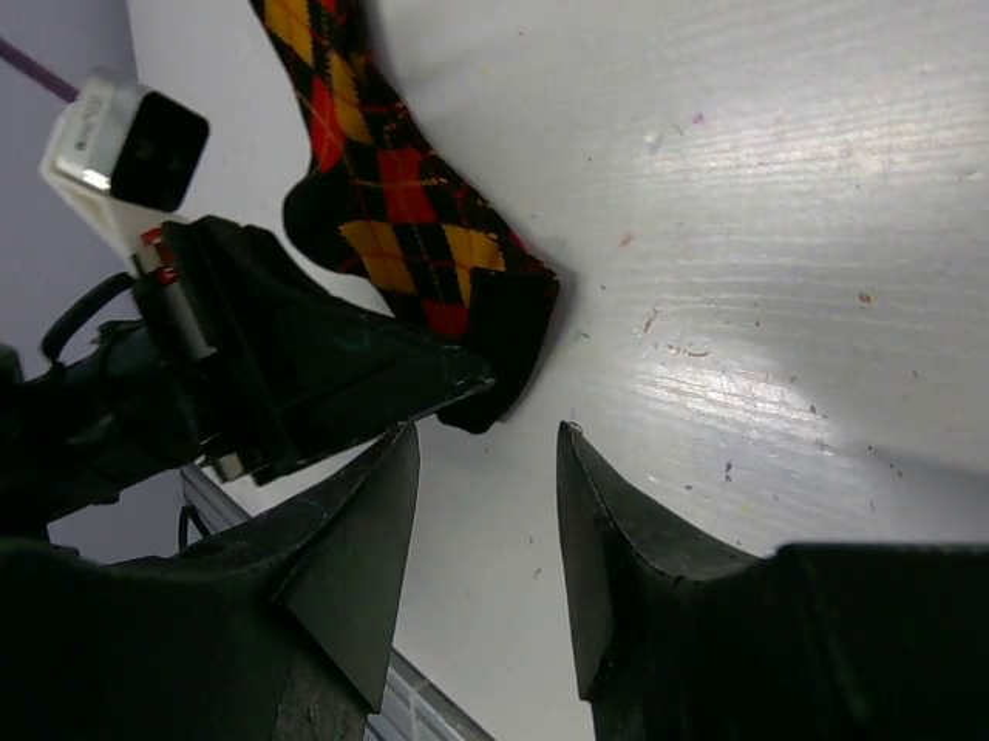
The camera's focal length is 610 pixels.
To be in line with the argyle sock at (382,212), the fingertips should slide 5.3 cm to the left.
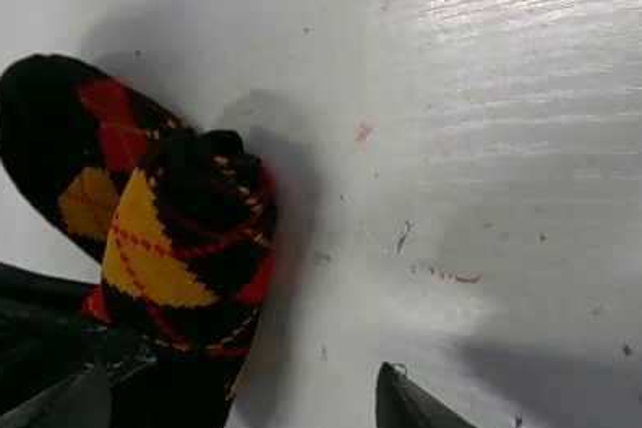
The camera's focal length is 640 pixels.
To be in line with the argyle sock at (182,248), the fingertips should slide 1.7 cm to the left.
